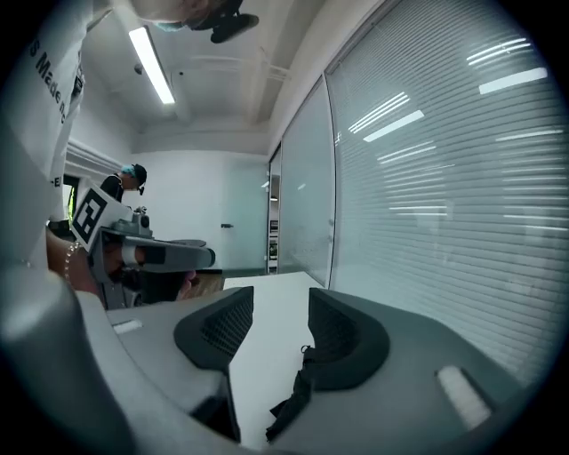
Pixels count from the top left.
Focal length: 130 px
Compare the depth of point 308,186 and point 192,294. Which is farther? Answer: point 192,294
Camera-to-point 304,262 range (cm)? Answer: 107.7
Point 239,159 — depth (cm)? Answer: 257.6
